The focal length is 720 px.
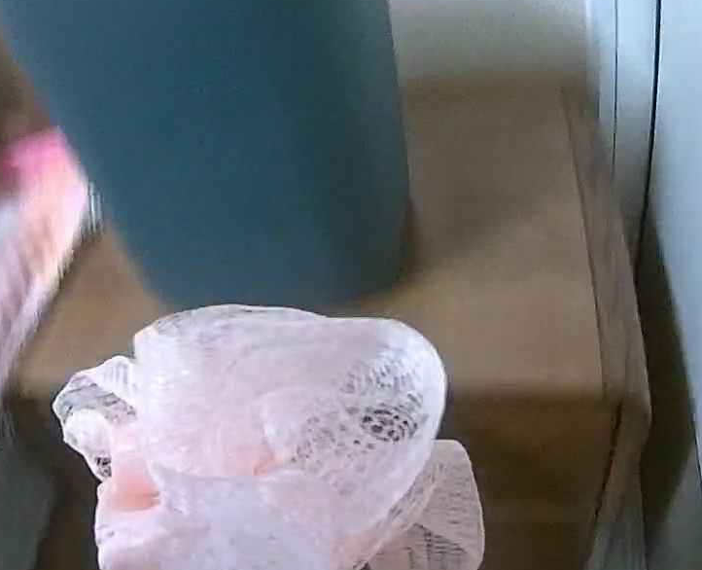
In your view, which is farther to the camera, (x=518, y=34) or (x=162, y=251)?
(x=518, y=34)

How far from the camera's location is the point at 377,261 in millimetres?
516

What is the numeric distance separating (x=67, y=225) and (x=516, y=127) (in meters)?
0.437

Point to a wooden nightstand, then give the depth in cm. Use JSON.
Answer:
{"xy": [509, 338], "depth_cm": 48.3}

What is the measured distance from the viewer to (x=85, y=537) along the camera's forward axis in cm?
68.5

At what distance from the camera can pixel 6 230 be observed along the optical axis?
2.192 ft

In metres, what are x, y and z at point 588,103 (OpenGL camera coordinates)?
(0.238, 0.189, -0.693)

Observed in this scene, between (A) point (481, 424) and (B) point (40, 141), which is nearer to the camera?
(A) point (481, 424)

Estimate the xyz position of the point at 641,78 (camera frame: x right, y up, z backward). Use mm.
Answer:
(273, 204, -634)

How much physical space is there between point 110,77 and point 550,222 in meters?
0.346

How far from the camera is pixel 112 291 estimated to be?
592 mm

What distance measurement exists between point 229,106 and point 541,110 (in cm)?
38.5

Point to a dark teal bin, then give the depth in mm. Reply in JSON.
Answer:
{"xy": [218, 66], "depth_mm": 380}

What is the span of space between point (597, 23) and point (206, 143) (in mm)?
422

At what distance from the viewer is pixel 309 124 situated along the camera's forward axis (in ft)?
1.370

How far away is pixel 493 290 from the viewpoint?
0.517 m

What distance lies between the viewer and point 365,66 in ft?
1.387

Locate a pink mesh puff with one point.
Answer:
[286,465]

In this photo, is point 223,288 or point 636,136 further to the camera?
point 636,136

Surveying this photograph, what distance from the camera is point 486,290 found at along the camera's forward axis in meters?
0.518
